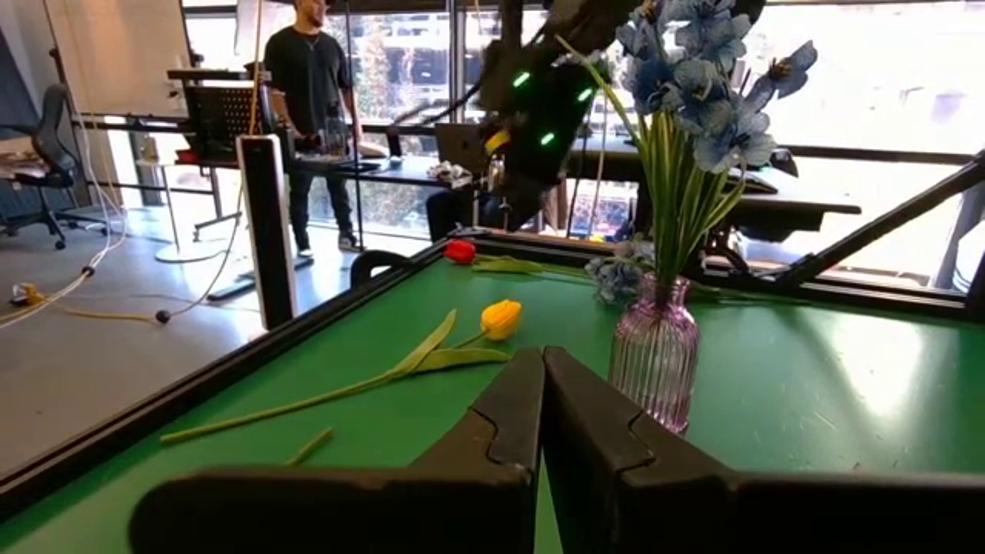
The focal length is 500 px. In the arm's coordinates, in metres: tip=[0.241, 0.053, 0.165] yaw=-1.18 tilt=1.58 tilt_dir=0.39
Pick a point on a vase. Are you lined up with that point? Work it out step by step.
Vase: at (654, 339)
Where the gripper would land, going straight down: below the picture
Offset right in the picture ≈ 0.102 m
Offset up in the picture ≈ 0.215 m
Picture right, in the arm's axes = (cos(yaw), sin(yaw)) = (cos(-1.18), sin(-1.18)) = (0.381, -0.925)
Picture up, in the arm's axes = (-sin(yaw), cos(yaw)) = (0.925, 0.381)
Move = offset right × picture right + offset up × picture up = 0.102 × (0.381, -0.925) + 0.215 × (0.925, 0.381) = (0.238, -0.012) m
Goal = tip + move = (0.241, 0.053) + (0.238, -0.012) = (0.479, 0.041) m
Distance to move = √(0.238² + (-0.012)²) = 0.238 m
Lined up (within 0.02 m)? 0.238 ≥ 0.02, so no
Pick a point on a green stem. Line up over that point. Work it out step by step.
Green stem: at (327, 433)
Where the gripper would land, going straight down: below the picture
Offset right in the picture ≈ -0.130 m
Offset up in the picture ≈ 0.212 m
Picture right, in the arm's axes = (cos(yaw), sin(yaw)) = (cos(-1.18), sin(-1.18)) = (0.381, -0.925)
Picture up, in the arm's axes = (-sin(yaw), cos(yaw)) = (0.925, 0.381)
Move = offset right × picture right + offset up × picture up = -0.130 × (0.381, -0.925) + 0.212 × (0.925, 0.381) = (0.147, 0.201) m
Goal = tip + move = (0.241, 0.053) + (0.147, 0.201) = (0.388, 0.254) m
Distance to move = √(0.147² + 0.201²) = 0.249 m
Lined up already (within 0.02 m)? 0.249 ≥ 0.02, so no
